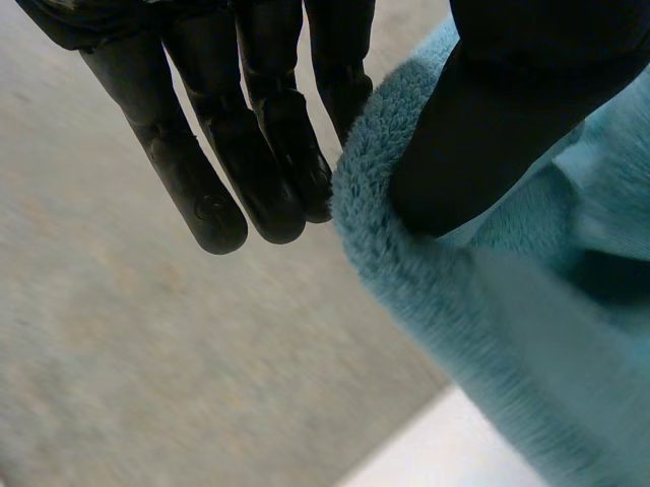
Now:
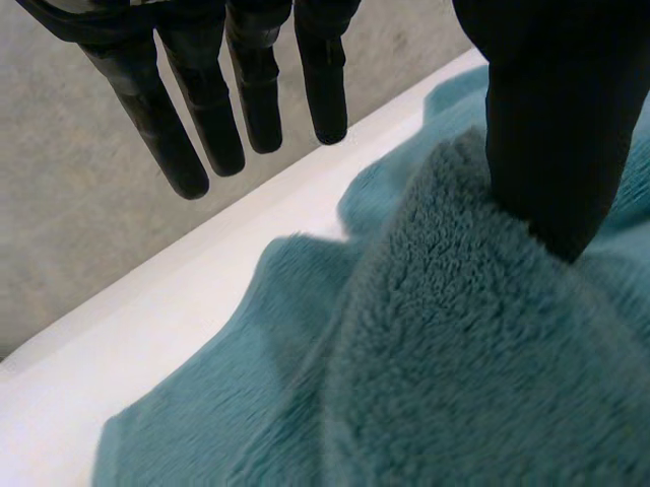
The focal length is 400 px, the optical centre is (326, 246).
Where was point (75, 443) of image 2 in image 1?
out of view
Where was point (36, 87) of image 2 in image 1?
[210, 365]
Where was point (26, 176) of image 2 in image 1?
[193, 446]
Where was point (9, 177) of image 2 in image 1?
[179, 448]
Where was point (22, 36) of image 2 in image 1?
[206, 324]
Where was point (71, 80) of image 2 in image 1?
[239, 354]
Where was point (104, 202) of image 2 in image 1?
[257, 465]
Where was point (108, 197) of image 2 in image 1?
[261, 459]
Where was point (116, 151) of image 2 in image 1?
[271, 413]
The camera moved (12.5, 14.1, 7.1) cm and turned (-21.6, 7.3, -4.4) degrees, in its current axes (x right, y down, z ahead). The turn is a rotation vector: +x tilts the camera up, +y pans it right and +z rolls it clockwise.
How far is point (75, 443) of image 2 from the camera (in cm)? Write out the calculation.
Same point in image 1: out of view, so can't triangulate
Depth ≈ 25.1 cm
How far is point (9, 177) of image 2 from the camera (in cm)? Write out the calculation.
Same point in image 1: (179, 448)
Lens distortion: small
Corrected for the turn = (179, 448) rotated by (21.6, -7.3, 4.4) degrees = (128, 276)
Parallax in x = 128 − 9 = 119 px
Pixels from centre = 128 − 326 = -198 px
Depth = (focal length × move right − pixels from centre × move ahead) / parallax = (400 × 12.5 − (-198) × 7.1) / 119 = (5000 − (-1405.8)) / 119 = 6405.8 / 119 = 53.8 cm
